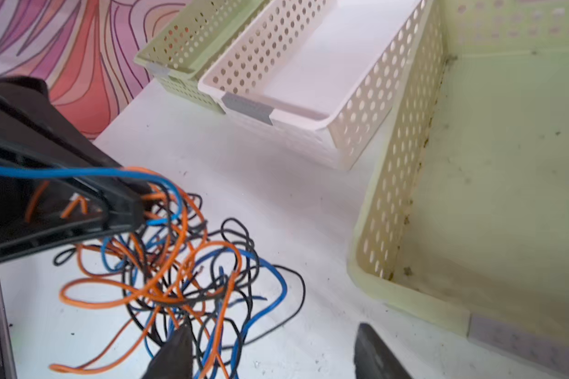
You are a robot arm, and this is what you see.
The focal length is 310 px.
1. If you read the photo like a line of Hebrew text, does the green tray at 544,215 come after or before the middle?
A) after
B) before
B)
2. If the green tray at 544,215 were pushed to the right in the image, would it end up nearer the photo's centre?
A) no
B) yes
A)
